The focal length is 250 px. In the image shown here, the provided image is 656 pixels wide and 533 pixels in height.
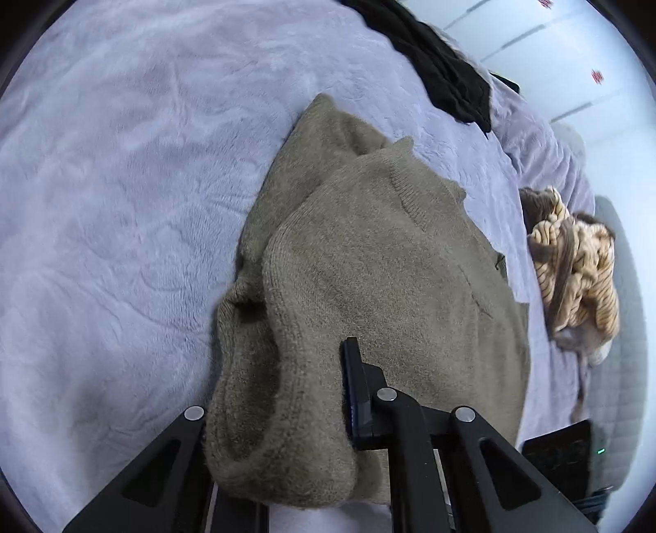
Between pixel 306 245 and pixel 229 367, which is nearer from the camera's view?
pixel 229 367

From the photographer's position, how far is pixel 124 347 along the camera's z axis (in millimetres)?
79

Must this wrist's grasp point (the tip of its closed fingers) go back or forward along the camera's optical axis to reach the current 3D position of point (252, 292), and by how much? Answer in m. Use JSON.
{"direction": "back", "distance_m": 0.023}

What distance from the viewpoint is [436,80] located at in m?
0.321

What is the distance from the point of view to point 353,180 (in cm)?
15.3

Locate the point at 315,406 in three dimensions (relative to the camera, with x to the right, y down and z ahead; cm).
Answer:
(-0.4, 3.7, 6.6)

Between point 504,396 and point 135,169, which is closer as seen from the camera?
point 135,169

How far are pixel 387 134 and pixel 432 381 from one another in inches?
8.71

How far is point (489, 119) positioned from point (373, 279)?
0.711m

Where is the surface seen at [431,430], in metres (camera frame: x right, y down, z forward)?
(0.032, 0.047, 0.064)

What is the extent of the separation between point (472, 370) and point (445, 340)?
2.44 inches

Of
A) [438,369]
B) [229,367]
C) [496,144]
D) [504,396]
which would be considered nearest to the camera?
[229,367]

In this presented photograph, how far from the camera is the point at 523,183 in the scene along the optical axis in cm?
57.9

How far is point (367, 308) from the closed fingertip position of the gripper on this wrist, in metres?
0.030

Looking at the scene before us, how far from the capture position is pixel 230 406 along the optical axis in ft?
0.248

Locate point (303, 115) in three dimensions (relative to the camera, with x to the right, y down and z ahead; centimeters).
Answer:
(-1.8, -11.6, 15.3)

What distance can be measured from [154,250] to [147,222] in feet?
0.049

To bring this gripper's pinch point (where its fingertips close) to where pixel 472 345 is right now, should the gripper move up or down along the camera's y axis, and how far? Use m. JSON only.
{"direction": "down", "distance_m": 0.029}

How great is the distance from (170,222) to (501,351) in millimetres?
345

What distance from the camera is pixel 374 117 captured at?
209 millimetres

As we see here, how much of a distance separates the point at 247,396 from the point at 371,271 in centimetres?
9.8

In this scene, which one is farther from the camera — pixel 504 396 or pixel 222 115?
pixel 504 396

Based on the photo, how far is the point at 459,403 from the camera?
6.80 inches

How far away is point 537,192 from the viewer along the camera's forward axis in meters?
0.492

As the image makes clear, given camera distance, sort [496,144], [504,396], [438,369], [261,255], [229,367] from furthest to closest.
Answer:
[496,144], [504,396], [438,369], [261,255], [229,367]

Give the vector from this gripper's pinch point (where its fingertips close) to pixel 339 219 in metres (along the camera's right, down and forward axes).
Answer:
(0.006, -0.068, 0.011)

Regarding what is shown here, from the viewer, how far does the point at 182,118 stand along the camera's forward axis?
10.9 centimetres
